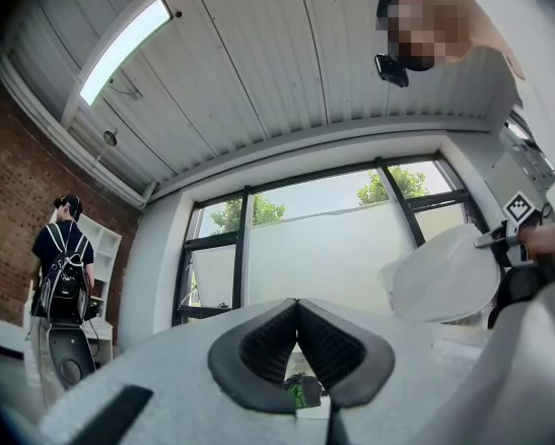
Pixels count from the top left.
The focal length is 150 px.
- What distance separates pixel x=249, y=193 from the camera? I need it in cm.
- 197.7 centimetres.
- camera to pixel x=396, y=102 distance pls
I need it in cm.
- 118.7 centimetres.
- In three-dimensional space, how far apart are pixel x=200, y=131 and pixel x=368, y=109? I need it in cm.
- 198.8 centimetres.
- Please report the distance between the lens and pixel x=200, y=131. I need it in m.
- 1.609 metres.
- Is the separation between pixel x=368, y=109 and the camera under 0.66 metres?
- No.
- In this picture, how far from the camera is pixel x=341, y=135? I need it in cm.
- 148.8 centimetres.
